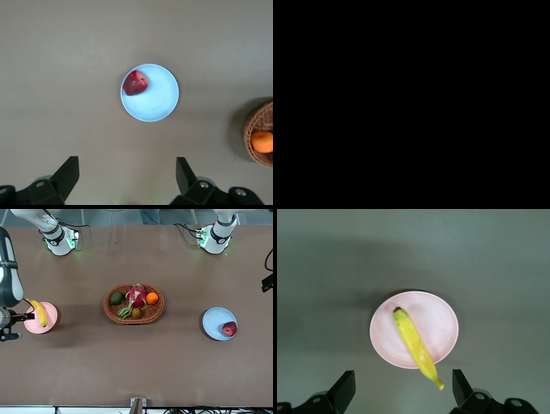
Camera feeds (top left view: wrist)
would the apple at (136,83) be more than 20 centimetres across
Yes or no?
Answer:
No.
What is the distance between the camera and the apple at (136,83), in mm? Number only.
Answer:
524
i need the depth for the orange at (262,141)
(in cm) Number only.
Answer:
53.3
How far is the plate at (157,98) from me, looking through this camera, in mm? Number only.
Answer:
589
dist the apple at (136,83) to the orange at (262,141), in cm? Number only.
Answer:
45.0
